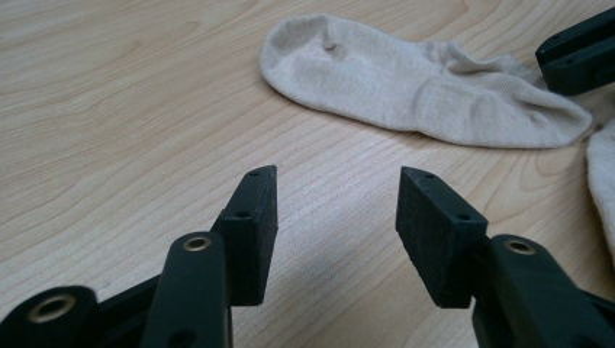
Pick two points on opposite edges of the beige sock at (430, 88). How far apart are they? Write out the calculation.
True size ≈ 19.0 cm
Edge pixels: (263, 50), (588, 124)
Size in the image = √((588 − 263)² + (124 − 50)²) = 333 px
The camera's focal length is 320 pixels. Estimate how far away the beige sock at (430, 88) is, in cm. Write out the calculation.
Depth = focal length × true size ÷ size in the image = 320 × 19.0 ÷ 333 = 18.3 cm
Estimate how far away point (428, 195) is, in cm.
8.3
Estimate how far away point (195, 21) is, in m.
0.23
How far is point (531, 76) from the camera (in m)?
0.20
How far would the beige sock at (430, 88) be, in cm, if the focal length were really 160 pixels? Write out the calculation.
Depth = focal length × true size ÷ size in the image = 160 × 19.0 ÷ 333 = 9.1 cm
